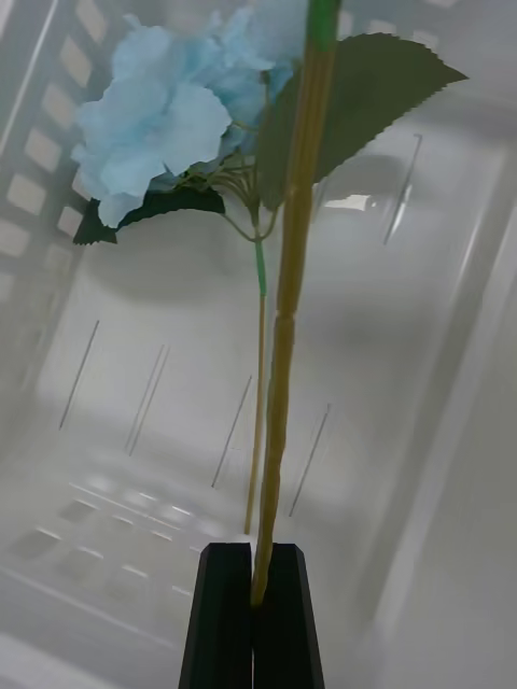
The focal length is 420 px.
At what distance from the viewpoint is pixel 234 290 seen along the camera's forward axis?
0.267 metres

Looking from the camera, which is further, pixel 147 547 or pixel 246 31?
pixel 147 547

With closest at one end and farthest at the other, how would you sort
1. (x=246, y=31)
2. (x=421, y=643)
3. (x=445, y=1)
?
(x=246, y=31) < (x=445, y=1) < (x=421, y=643)

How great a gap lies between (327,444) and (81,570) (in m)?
0.147

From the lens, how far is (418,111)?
264 mm

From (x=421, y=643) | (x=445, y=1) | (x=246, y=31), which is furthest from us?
(x=421, y=643)

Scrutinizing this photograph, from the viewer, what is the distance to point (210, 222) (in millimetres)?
270

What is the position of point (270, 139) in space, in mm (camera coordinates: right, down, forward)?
(7, -102, 207)

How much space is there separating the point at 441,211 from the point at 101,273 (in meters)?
0.218

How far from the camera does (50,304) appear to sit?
26.6cm

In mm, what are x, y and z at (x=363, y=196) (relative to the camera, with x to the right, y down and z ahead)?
(67, -93, 263)

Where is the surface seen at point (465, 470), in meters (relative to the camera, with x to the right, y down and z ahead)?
(0.129, 0.078, 0.258)

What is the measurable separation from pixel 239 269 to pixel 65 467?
167 millimetres

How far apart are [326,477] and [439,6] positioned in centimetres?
26.2

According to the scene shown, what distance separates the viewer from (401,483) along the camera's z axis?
24.5cm

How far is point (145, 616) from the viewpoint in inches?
7.33

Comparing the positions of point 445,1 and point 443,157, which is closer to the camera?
point 445,1

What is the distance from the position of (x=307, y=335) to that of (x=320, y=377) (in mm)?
27

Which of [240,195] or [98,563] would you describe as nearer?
[98,563]

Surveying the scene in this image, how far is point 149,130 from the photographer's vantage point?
0.196 m

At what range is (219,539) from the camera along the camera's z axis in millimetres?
255

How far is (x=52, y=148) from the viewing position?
0.223 metres

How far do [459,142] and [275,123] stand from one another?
0.132m
